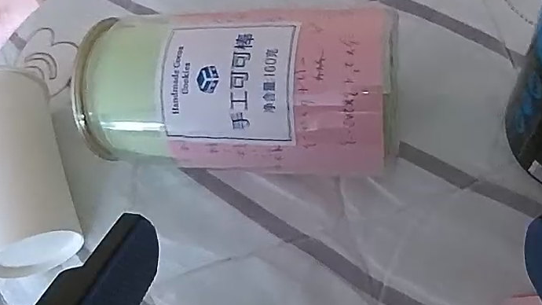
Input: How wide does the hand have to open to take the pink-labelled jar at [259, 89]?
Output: about 5.9 centimetres
